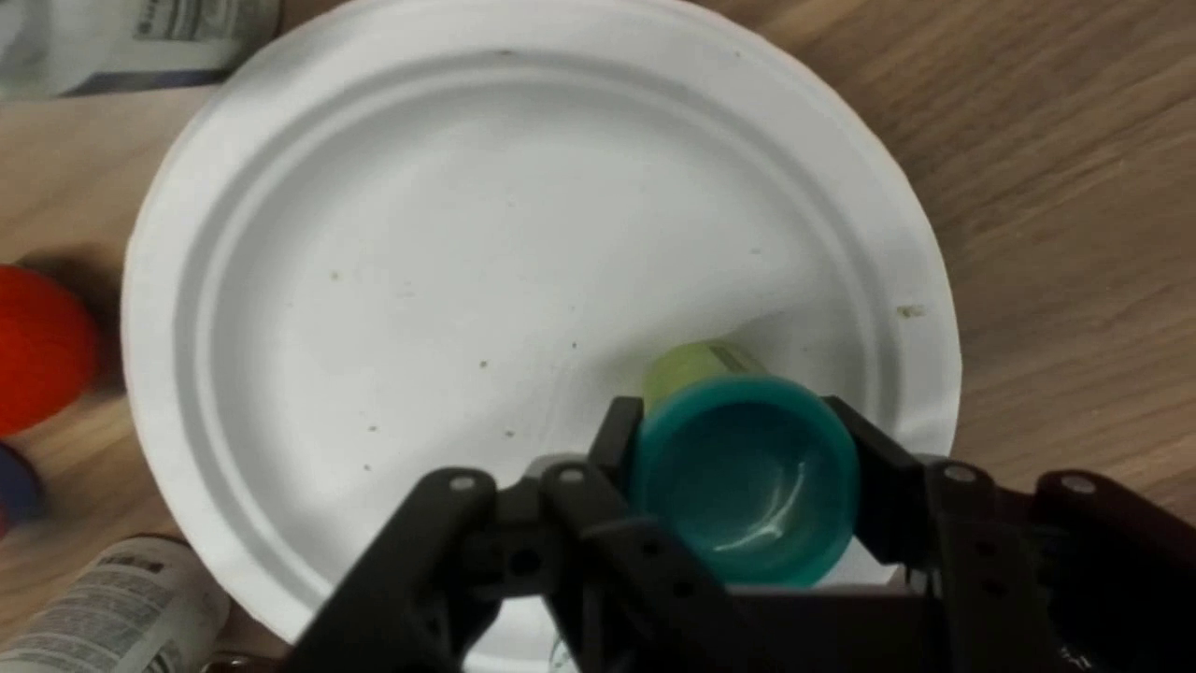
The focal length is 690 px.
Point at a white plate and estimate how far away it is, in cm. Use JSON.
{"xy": [420, 235], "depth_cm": 18.0}
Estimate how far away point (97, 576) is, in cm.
20.7
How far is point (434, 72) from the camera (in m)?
0.153
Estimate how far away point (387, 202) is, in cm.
17.5
